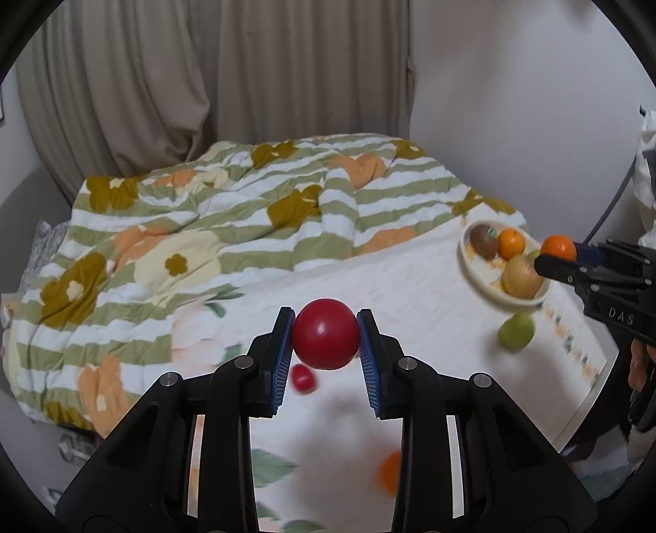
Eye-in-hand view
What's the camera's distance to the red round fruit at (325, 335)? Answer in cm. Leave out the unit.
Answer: 10
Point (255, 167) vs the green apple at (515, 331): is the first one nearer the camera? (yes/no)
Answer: No.
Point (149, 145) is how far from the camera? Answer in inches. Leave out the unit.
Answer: 36
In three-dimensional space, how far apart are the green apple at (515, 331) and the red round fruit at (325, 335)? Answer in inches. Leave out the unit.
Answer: 12
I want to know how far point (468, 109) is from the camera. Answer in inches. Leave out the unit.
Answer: 34
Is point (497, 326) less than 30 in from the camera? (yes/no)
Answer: Yes.
